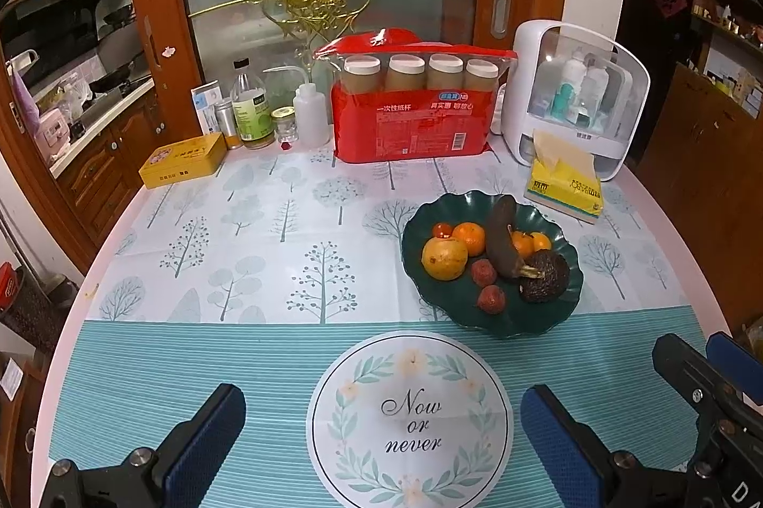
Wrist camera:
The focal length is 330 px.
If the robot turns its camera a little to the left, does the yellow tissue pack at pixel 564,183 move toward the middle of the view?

no

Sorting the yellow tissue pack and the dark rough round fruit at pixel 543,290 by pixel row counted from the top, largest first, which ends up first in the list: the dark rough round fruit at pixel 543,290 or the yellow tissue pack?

the dark rough round fruit

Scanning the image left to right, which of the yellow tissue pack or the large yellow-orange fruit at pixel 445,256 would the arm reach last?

the yellow tissue pack

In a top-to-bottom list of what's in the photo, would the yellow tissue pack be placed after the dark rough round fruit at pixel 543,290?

no

